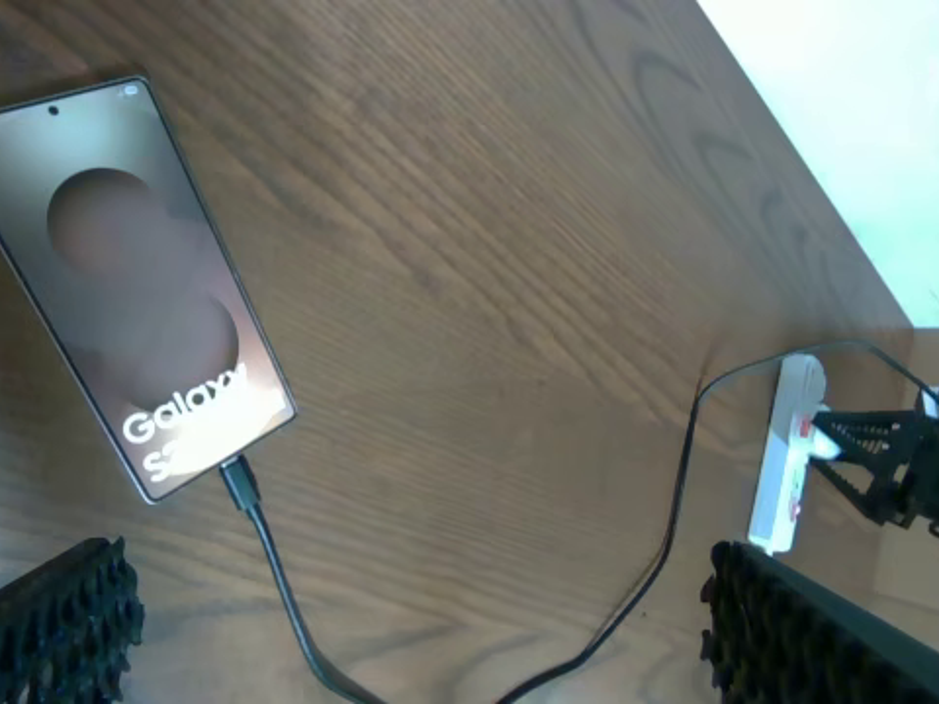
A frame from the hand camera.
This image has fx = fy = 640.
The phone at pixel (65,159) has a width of 8cm.
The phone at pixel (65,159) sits 24cm from the camera.
